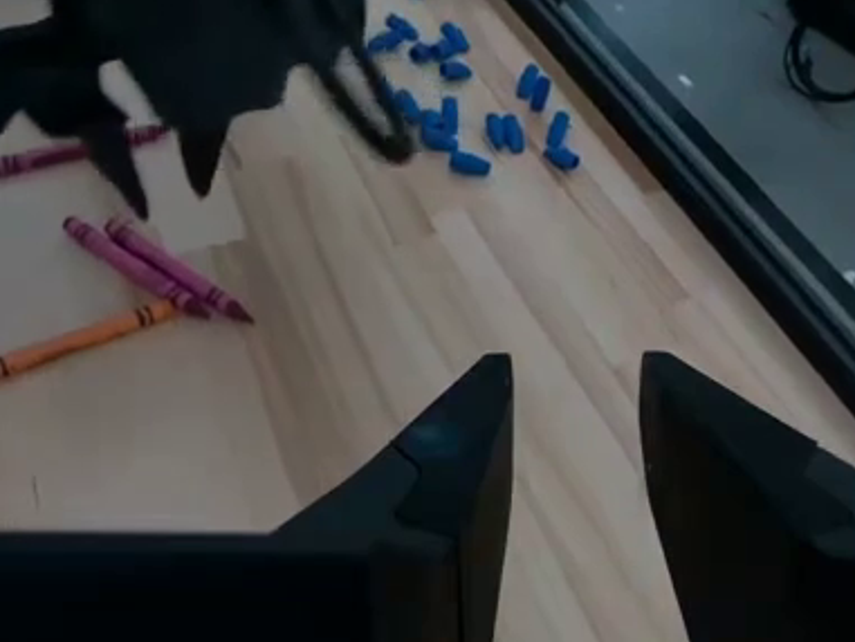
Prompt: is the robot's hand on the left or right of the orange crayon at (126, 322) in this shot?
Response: right

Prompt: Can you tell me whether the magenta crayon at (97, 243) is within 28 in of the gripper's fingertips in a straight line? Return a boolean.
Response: true

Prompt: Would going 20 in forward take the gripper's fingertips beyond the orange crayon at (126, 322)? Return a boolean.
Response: true

